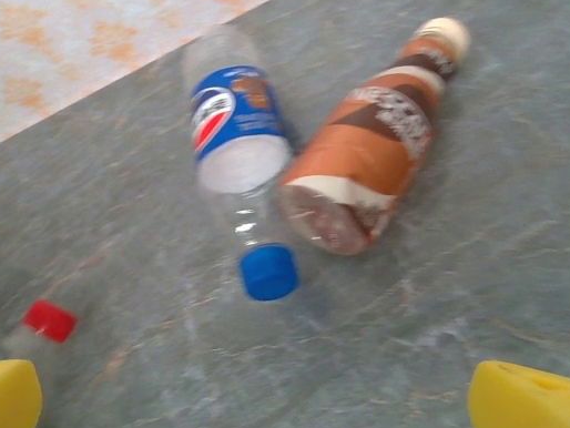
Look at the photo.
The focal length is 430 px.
With pixel x growing to the right, is the x of the blue-labelled bottle at x=242, y=149 minus the x of the white cap at x=444, y=27 negative or positive? Return JSON.
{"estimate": "negative"}

In the image, which direction should the brown-labelled bottle at x=343, y=187 be nudged to increase its distance from the blue-labelled bottle at x=242, y=149, right or left? Return JSON.
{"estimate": "right"}

If this image were projected onto a thin screen and watched from in front of the screen, would the brown-labelled bottle at x=343, y=187 appear to the right or left of the white cap at x=444, y=27? Return JSON.
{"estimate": "left"}

